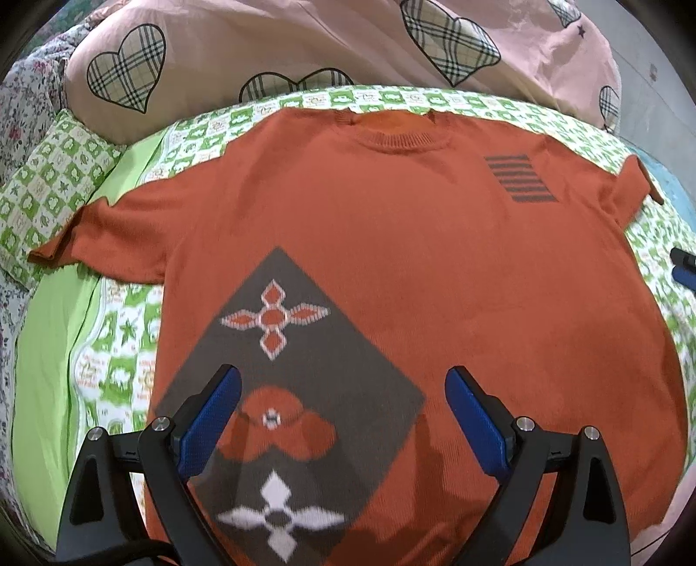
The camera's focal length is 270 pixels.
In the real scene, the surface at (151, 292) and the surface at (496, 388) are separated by 30.7 cm, point to point.
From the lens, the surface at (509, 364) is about 15.8 cm away.
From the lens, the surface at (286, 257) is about 21.5 cm away.
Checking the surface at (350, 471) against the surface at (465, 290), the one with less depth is the surface at (350, 471).
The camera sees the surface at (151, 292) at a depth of 21.7 cm.
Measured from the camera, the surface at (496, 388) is 15.0 cm away.
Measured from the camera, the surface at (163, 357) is 16.9 cm away.
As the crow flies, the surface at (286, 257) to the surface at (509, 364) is 19.0 cm.
